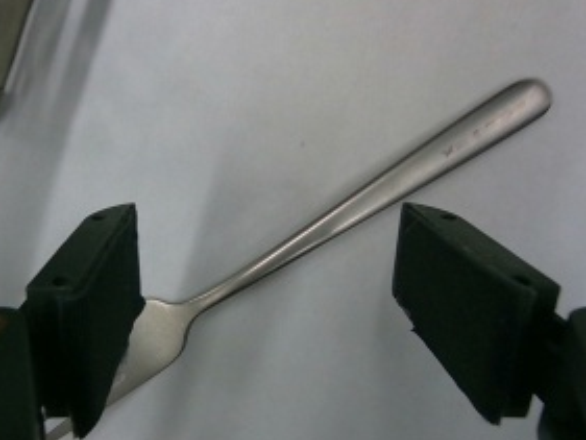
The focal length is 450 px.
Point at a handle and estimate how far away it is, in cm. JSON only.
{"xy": [518, 105], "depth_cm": 13.8}
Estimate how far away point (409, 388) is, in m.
0.140
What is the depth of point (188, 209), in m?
0.144
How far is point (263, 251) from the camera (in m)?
0.143
